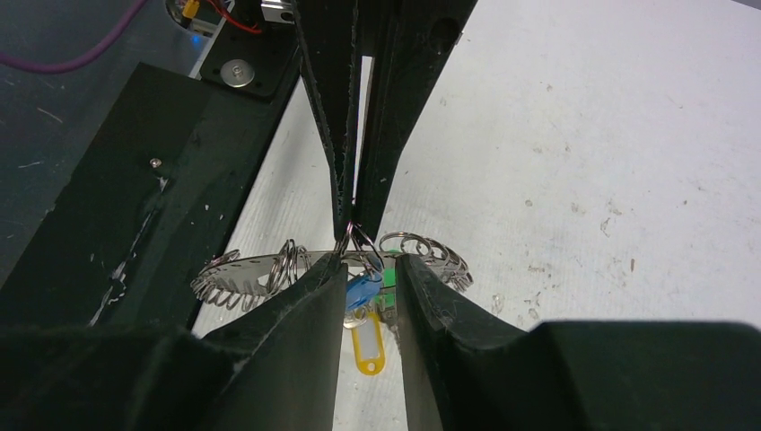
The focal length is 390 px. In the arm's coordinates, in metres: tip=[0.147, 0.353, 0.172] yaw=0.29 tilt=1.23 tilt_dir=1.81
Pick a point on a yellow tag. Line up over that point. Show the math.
Yellow tag: at (365, 334)
Where the gripper would land: (367, 266)
Gap right in the picture: about 0.017 m
Gap up in the picture: about -0.017 m
Picture right, in the arm's axes = (cos(yaw), sin(yaw)) = (cos(0.29), sin(0.29)) = (0.958, 0.286)
Picture up, in the arm's axes = (-sin(yaw), cos(yaw)) = (-0.286, 0.958)
Move = gap right * picture right + gap up * picture up = 0.017 * (0.958, 0.286) + (-0.017) * (-0.286, 0.958) = (0.021, -0.011) m
New position = tip + move = (0.147, 0.353) + (0.021, -0.011) = (0.168, 0.342) m
Length of the move = sqrt(0.021^2 + (-0.011)^2) = 0.024 m
Lined up before moving (within 0.02 m)? 0.024 >= 0.02, so no
